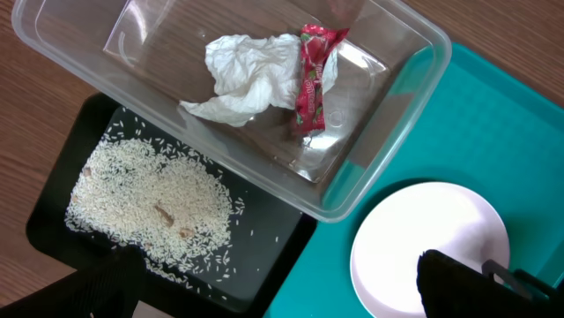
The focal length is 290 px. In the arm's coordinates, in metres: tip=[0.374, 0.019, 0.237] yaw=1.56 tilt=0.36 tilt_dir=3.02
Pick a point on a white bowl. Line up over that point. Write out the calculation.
White bowl: at (435, 215)
Spot straight below the gripper: (275, 181)
Offset right in the image ≈ 0.193 m
Offset up in the image ≈ -0.056 m
Image right, in the arm's axes = (cos(yaw), sin(yaw)) = (cos(1.56), sin(1.56)) = (0.011, 1.000)
Image up, in the arm's axes = (-sin(yaw), cos(yaw)) = (-1.000, 0.011)
Move = offset right × image right + offset up × image up = 0.193 × (0.011, 1.000) + (-0.056) × (-1.000, 0.011) = (0.058, 0.192) m
Target = tip + move = (0.374, 0.019) + (0.058, 0.192) = (0.432, 0.211) m
Length of the move = √(0.058² + 0.192²) = 0.201 m
Lined up before the move (within 0.02 m)? 0.201 ≥ 0.02, so no
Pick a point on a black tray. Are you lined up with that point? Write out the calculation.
Black tray: at (270, 217)
Spot straight below the gripper: (275, 181)
Offset right in the image ≈ -0.003 m
Offset up in the image ≈ -0.060 m
Image right, in the arm's axes = (cos(yaw), sin(yaw)) = (cos(1.56), sin(1.56)) = (0.011, 1.000)
Image up, in the arm's axes = (-sin(yaw), cos(yaw)) = (-1.000, 0.011)
Move = offset right × image right + offset up × image up = -0.003 × (0.011, 1.000) + (-0.060) × (-1.000, 0.011) = (0.060, -0.004) m
Target = tip + move = (0.374, 0.019) + (0.060, -0.004) = (0.434, 0.015) m
Length of the move = √(0.060² + (-0.004)²) = 0.060 m
Lined up (within 0.02 m)? 0.060 ≥ 0.02, so no
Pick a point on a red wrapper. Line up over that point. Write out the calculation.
Red wrapper: at (322, 39)
Spot straight below the gripper: (275, 181)
Offset right in the image ≈ 0.049 m
Offset up in the image ≈ 0.139 m
Image right, in the arm's axes = (cos(yaw), sin(yaw)) = (cos(1.56), sin(1.56)) = (0.011, 1.000)
Image up, in the arm's axes = (-sin(yaw), cos(yaw)) = (-1.000, 0.011)
Move = offset right × image right + offset up × image up = 0.049 × (0.011, 1.000) + 0.139 × (-1.000, 0.011) = (-0.138, 0.051) m
Target = tip + move = (0.374, 0.019) + (-0.138, 0.051) = (0.236, 0.070) m
Length of the move = √((-0.138)² + 0.051²) = 0.147 m
Lined up before the move (within 0.02 m)? 0.147 ≥ 0.02, so no
